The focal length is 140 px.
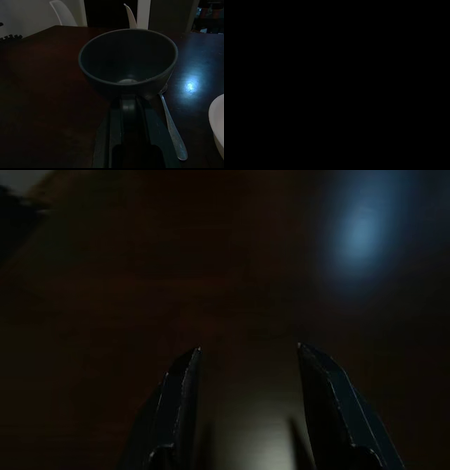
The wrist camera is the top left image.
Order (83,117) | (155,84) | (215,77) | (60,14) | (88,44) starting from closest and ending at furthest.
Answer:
1. (155,84)
2. (88,44)
3. (83,117)
4. (215,77)
5. (60,14)

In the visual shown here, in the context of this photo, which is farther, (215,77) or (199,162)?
(215,77)

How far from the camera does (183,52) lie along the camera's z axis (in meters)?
0.417

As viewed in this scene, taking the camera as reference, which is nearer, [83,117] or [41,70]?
[83,117]

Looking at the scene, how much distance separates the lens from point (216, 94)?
25.5 centimetres

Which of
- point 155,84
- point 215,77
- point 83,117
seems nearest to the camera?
point 155,84

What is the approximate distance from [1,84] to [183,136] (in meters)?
0.376

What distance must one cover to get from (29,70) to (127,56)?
0.298m

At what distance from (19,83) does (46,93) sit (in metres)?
0.089

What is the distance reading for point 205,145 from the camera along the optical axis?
0.585 ft

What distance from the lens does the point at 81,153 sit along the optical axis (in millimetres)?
175

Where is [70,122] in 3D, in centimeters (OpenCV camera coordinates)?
(-6.4, 6.1, 21.8)

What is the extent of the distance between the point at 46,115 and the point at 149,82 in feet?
0.630

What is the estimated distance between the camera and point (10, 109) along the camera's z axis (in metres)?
0.251

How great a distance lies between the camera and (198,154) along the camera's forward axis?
16.9 centimetres

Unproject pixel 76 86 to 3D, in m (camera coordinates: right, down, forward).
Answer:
(-0.075, 0.009, 0.297)

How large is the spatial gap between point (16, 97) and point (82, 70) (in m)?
0.223

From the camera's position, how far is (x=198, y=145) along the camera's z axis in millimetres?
178

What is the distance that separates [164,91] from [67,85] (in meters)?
0.197

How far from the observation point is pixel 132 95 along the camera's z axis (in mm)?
103

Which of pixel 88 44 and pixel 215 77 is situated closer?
pixel 88 44

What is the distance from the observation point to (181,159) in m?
0.162

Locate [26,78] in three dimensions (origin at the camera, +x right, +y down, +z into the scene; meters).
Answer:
(-0.202, -0.008, 0.333)
